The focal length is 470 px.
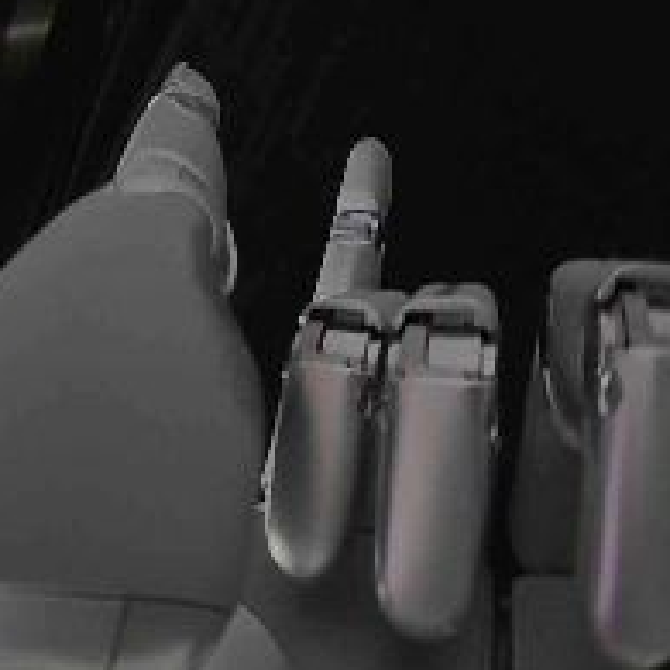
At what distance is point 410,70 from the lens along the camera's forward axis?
53.0cm

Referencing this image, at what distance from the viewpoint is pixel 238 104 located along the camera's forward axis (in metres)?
0.745

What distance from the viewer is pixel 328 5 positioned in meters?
0.610

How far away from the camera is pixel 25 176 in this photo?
3.908ft

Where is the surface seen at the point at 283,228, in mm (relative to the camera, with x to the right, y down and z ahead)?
(-76, -126, 674)

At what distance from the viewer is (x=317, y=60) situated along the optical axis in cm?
62.8

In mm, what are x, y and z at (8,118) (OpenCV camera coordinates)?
(-915, -476, 1029)

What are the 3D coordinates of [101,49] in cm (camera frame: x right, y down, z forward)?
(-67.0, -66.4, 112.4)

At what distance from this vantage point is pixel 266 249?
697 millimetres

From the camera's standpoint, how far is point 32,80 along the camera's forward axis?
3.343 ft

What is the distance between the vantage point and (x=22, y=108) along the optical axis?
1.046m

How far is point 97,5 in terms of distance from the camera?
40.32 inches
